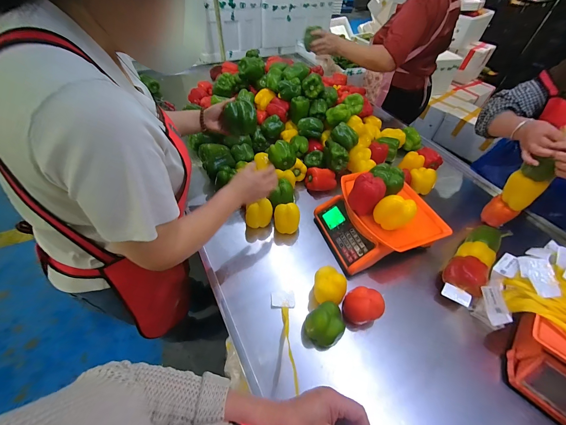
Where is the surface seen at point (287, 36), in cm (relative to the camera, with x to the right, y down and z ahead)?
(3.8, -143.1, 205.9)

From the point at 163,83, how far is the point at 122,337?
1.36 m

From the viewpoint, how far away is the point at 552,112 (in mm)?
786

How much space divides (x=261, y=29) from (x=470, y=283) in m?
2.15

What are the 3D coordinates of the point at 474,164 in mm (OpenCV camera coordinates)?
(847, -213, 1120)

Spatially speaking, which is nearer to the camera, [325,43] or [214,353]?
[325,43]

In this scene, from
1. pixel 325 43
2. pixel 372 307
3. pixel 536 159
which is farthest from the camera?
pixel 325 43

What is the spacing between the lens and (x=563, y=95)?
758mm

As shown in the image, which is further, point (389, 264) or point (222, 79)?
point (222, 79)

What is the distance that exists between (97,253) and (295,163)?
2.082 feet

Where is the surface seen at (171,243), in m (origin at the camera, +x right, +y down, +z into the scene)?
(-0.212, 0.059, 0.480)

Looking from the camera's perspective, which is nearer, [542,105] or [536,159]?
[536,159]

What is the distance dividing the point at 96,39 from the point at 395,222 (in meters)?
0.69

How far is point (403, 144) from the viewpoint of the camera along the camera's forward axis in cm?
112.6

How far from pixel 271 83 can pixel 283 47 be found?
129.2 cm

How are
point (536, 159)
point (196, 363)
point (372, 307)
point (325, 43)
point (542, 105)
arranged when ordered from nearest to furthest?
point (372, 307)
point (536, 159)
point (542, 105)
point (325, 43)
point (196, 363)

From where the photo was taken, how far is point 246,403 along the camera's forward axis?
0.31 meters

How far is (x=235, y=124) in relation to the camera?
2.561ft

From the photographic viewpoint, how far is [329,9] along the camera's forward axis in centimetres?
210.7

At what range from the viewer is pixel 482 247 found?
2.381ft

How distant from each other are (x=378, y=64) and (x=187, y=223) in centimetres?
112.9

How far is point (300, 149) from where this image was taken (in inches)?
36.91

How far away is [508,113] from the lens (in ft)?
2.65
